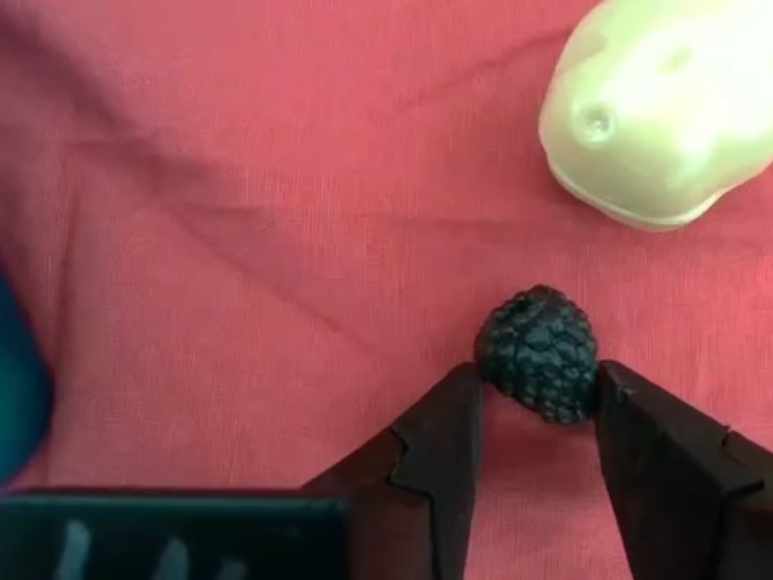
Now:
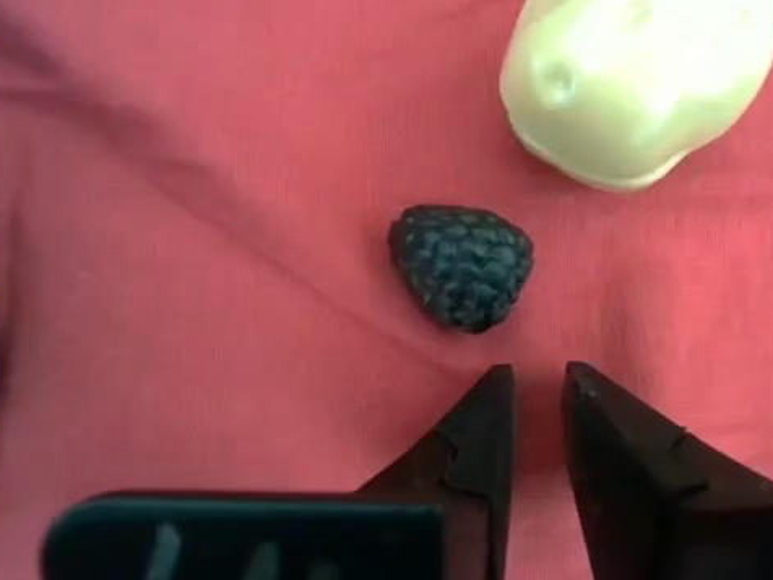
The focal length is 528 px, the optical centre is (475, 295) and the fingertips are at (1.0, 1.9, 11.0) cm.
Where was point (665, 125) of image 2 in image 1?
[702, 168]
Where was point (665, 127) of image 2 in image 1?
[702, 169]
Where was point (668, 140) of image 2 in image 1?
[705, 181]
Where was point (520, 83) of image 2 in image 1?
[559, 126]
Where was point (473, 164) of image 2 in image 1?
[511, 203]
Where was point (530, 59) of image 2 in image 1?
[569, 103]
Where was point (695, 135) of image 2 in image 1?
[733, 175]
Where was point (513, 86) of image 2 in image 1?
[552, 129]
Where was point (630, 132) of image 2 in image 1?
[668, 175]
